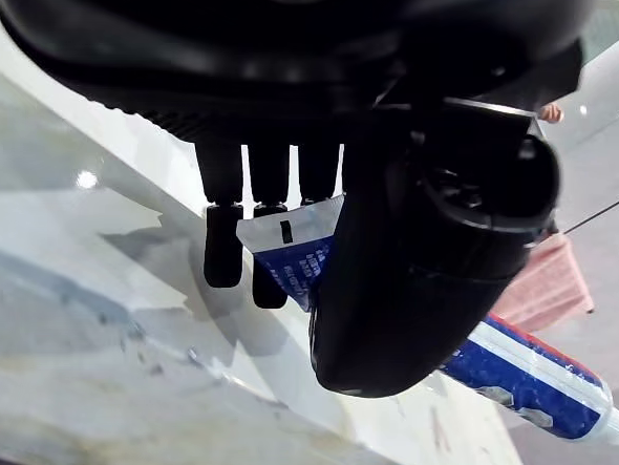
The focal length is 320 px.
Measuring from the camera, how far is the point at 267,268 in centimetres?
12.5

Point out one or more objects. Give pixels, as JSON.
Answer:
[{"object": "tube", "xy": [526, 379]}]

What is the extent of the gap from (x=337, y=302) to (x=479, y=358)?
0.313 ft

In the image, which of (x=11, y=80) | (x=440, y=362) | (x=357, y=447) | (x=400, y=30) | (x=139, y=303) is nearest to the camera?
(x=400, y=30)

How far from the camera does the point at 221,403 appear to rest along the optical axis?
0.500ft

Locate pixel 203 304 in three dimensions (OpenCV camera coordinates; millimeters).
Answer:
(-48, 33, 148)

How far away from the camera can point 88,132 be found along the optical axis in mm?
161

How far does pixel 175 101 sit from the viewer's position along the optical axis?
56mm

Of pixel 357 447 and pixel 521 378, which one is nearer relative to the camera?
pixel 521 378

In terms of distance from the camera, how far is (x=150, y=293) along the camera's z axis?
0.435 feet

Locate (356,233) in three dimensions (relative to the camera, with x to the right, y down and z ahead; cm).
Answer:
(0.8, 0.0, 5.8)

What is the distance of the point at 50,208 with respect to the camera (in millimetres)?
125

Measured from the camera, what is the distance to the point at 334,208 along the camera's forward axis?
0.12 meters

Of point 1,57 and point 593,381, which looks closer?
point 593,381

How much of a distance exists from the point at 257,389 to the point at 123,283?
74mm

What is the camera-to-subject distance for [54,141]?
144 millimetres

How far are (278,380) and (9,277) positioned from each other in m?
0.11

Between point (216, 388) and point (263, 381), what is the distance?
0.069ft
